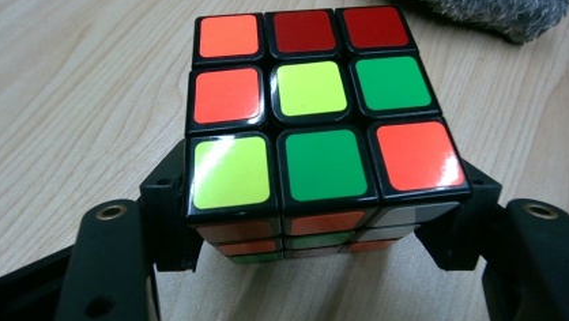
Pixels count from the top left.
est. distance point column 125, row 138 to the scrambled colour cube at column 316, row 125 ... 9.8 cm.
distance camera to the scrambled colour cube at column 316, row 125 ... 6.5 cm.
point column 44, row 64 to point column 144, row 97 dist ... 6.0 cm.
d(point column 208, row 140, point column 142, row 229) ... 2.4 cm.
